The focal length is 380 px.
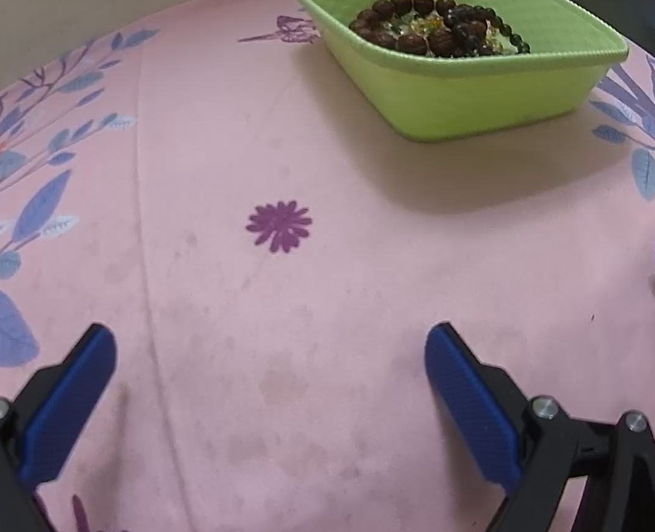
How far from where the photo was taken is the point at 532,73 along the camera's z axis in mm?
126

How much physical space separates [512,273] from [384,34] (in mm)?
153

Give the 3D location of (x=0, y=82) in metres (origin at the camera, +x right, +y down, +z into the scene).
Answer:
(-0.338, -0.188, 0.252)

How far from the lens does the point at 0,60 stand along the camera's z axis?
0.234 m

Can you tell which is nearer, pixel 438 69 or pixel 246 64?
pixel 438 69

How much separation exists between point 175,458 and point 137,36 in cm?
36.5

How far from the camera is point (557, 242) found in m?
0.138

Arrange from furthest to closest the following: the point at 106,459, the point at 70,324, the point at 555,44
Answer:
the point at 555,44 > the point at 70,324 > the point at 106,459

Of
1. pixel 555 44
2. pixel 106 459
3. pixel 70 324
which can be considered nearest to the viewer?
pixel 106 459

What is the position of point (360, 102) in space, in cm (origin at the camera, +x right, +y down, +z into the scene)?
(2.0, -8.7, 19.0)

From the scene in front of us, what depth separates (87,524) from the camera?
0.087m

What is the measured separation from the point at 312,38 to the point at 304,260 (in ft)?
0.628

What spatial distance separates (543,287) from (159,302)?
14.5 centimetres

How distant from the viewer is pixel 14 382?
0.112 meters

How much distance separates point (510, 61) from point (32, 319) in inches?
8.69

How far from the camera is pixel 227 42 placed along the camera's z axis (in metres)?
0.251

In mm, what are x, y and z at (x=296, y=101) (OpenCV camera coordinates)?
(-15, -90, 194)

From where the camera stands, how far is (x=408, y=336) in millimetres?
123

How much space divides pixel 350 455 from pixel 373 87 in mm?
145

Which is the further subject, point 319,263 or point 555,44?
point 555,44

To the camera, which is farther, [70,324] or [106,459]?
[70,324]

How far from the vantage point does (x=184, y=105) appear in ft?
0.663

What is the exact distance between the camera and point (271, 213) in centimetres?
15.2
